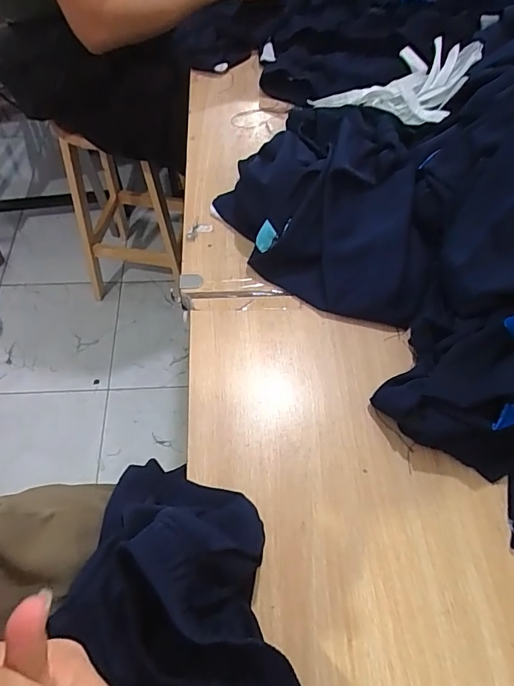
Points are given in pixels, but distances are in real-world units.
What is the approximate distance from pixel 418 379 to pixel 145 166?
0.899 metres

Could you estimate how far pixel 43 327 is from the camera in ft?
5.062

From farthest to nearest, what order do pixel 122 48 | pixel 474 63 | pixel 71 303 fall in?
pixel 71 303
pixel 122 48
pixel 474 63

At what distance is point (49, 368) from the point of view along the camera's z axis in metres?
1.450

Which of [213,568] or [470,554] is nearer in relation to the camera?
[213,568]

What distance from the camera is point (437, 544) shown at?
42.0cm

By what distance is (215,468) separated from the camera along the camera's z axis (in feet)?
1.467

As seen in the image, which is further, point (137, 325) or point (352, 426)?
point (137, 325)

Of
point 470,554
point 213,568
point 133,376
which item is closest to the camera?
point 213,568

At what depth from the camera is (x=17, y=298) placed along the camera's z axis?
1.621 m

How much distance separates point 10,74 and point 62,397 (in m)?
0.850

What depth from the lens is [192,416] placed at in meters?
0.481

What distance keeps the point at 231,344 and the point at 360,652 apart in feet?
1.032

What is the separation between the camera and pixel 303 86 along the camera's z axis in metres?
0.781

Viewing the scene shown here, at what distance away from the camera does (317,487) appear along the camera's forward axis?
0.446 meters

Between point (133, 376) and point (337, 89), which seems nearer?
point (337, 89)

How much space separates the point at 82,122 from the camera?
997mm

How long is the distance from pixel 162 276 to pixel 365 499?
1316 mm

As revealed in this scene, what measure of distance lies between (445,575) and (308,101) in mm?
689

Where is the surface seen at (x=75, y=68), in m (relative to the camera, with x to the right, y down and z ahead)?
(-0.344, -0.519, 0.880)

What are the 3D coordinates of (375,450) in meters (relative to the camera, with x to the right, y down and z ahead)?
(0.119, 0.108, 0.468)

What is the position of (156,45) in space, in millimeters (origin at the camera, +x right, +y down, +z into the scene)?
(-188, -552, 864)

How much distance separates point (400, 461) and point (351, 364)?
11.8 cm
